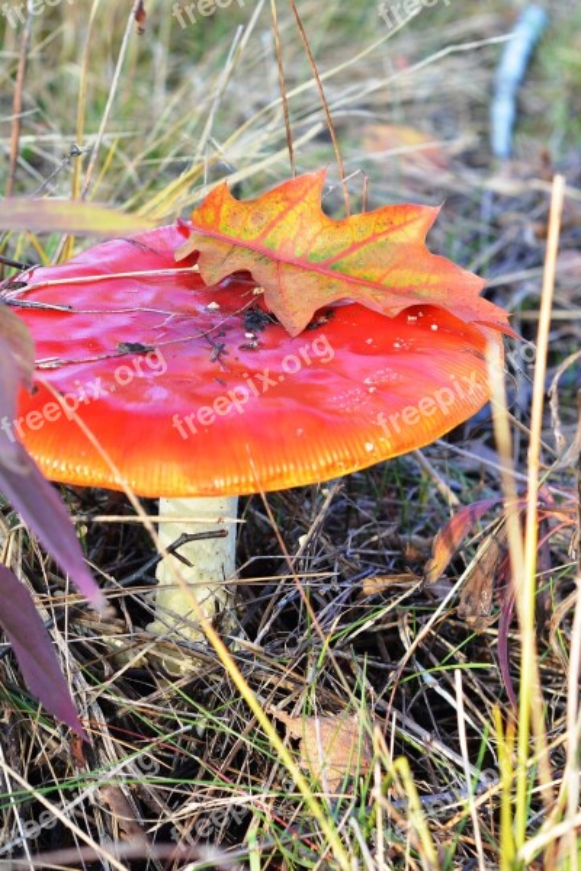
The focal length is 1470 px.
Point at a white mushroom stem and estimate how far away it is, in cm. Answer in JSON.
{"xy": [199, 568], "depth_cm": 52.9}
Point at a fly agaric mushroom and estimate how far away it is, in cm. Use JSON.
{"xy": [225, 394], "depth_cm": 43.0}
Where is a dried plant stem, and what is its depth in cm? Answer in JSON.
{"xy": [527, 565], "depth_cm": 40.6}
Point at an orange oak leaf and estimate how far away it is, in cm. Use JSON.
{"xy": [330, 254], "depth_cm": 49.4}
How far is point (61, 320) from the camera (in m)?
0.479
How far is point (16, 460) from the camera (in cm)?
38.0
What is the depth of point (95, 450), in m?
0.415
